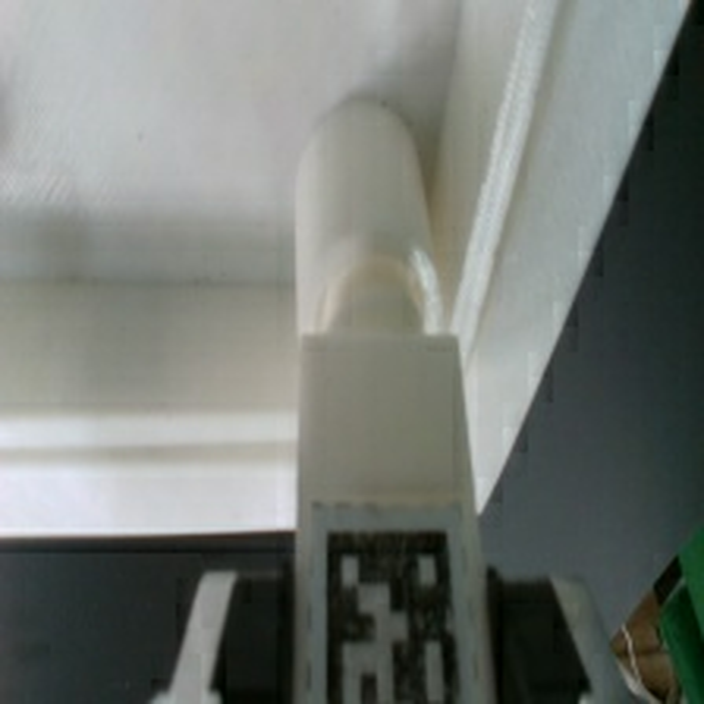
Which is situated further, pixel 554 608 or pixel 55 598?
pixel 55 598

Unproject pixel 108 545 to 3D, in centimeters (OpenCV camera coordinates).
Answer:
(-10.0, 4.5, 20.1)

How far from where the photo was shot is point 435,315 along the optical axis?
0.114 metres

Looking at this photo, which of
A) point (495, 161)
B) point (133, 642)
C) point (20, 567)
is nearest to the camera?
point (495, 161)

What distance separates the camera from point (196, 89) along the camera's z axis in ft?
0.378

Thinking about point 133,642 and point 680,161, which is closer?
point 680,161

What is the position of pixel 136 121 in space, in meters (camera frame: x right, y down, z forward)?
(-0.052, -0.030, 0.117)

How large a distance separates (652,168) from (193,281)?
0.437 feet

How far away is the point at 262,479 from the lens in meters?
0.139

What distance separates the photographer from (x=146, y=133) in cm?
11.9

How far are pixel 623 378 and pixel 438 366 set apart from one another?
0.448 feet

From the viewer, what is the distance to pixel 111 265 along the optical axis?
13.5 centimetres

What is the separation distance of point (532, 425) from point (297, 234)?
4.51 inches

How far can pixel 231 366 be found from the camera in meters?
0.134

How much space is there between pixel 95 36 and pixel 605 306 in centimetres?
15.5

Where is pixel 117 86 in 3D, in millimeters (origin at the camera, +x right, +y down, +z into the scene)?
(-54, -33, 113)

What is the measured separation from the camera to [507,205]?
0.104 metres

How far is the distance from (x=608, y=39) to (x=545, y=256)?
0.030m

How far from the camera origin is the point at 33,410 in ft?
0.397

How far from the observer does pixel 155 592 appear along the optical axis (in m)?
0.221

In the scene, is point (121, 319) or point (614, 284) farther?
point (614, 284)

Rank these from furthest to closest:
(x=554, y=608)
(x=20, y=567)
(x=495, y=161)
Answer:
1. (x=20, y=567)
2. (x=495, y=161)
3. (x=554, y=608)

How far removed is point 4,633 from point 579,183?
25.6 centimetres
